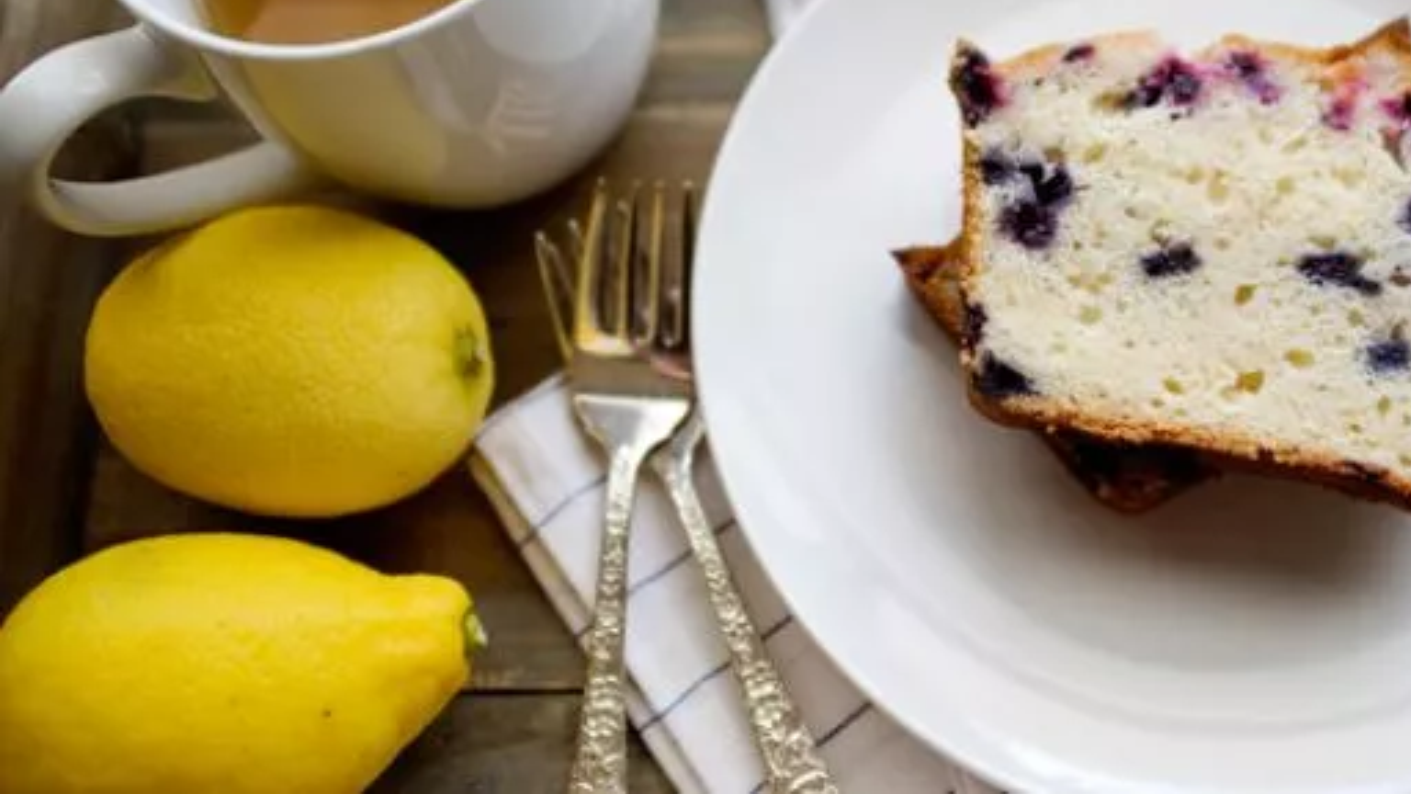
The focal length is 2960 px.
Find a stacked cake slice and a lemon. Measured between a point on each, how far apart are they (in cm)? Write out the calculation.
Stacked cake slice: pixel (1241, 266), depth ≈ 54.0 cm
Lemon: pixel (290, 362), depth ≈ 54.0 cm
Gap across the image ≈ 17.5 cm
Depth gap = 54.0 - 54.0 = 0.0 cm
Total distance = √(gap across the image² + depth gap²) = √(17.5² + 0.0²) = 17.5 cm
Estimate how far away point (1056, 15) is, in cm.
58.8
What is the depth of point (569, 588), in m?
0.570
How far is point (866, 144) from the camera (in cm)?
58.3
